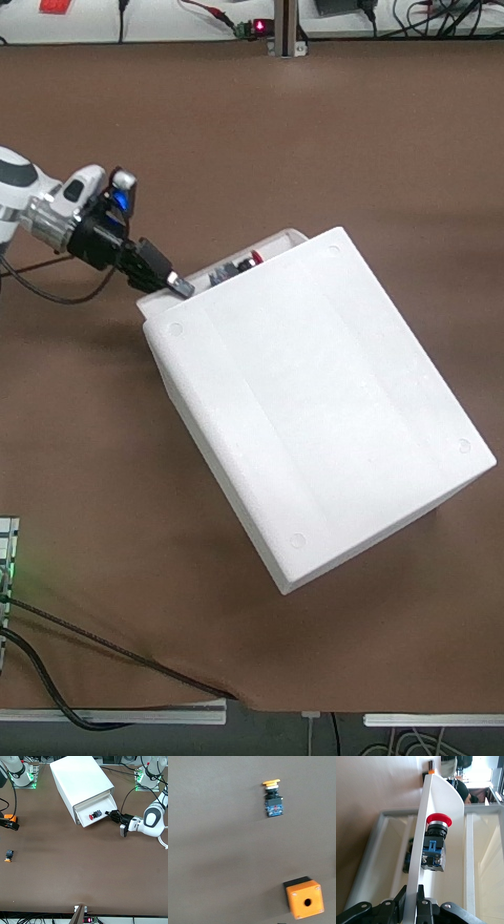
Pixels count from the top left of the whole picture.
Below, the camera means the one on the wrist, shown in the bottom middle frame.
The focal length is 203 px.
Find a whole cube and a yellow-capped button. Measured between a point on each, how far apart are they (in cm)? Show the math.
Whole cube: at (304, 899), depth ≈ 49.0 cm
Yellow-capped button: at (273, 799), depth ≈ 45.8 cm
Gap in the image plane ≈ 24.8 cm
Depth gap = 49.0 − 45.8 = 3.2 cm
Straight-line distance = √(gap in the image plane² + depth gap²) = √(24.8² + 3.2²) = 25.0 cm
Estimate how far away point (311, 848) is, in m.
0.526
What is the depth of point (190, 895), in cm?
52.9
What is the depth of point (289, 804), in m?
0.493
